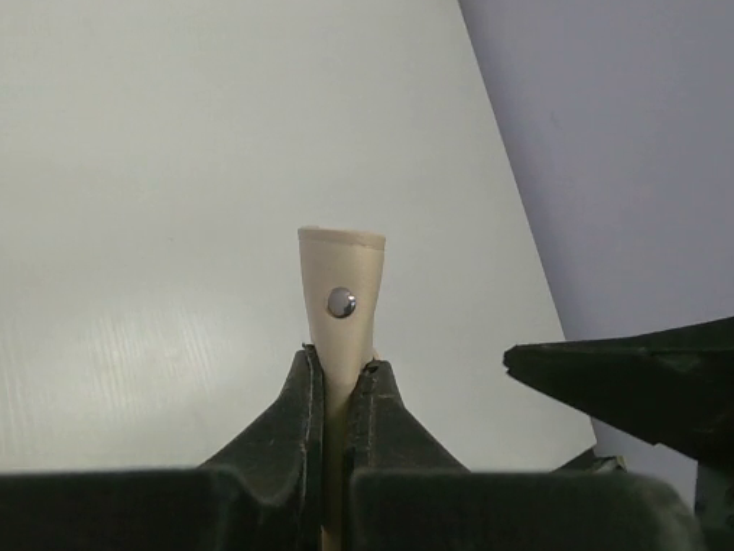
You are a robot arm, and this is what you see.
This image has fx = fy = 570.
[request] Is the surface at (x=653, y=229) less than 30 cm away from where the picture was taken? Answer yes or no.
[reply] No
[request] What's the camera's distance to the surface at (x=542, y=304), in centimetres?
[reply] The surface at (x=542, y=304) sits 78.0 cm from the camera.
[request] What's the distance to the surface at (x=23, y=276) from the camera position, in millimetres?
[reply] The surface at (x=23, y=276) has a depth from the camera of 385 mm.
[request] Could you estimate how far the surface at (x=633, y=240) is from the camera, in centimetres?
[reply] Along the camera's viewing axis, the surface at (x=633, y=240) is 73.9 cm out.
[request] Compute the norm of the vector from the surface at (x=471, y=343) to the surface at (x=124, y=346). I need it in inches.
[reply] Taking depth into account, the surface at (x=471, y=343) and the surface at (x=124, y=346) are 15.3 in apart.
